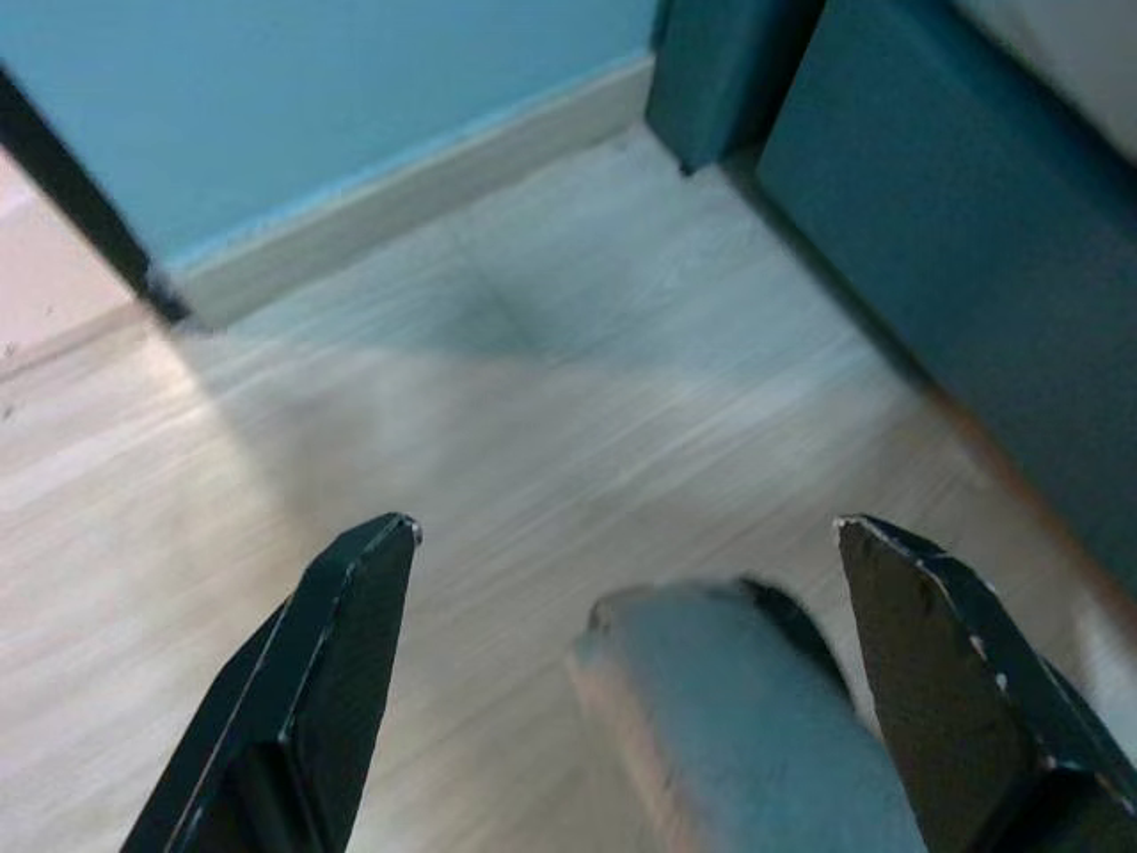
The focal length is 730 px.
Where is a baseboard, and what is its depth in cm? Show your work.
Position in the image: (409, 189)
Edges: (188, 305), (648, 81)
Size in pixels = sqrt((648 - 188)**2 + (305 - 81)**2) = 512 px
Physical size ~ 42.6 cm
Distance = focal length * physical size / size in pixels = 730 * 42.6 / 512 = 60.7 cm
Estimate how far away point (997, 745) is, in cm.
7.1
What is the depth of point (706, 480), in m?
0.549
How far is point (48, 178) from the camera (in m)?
0.440
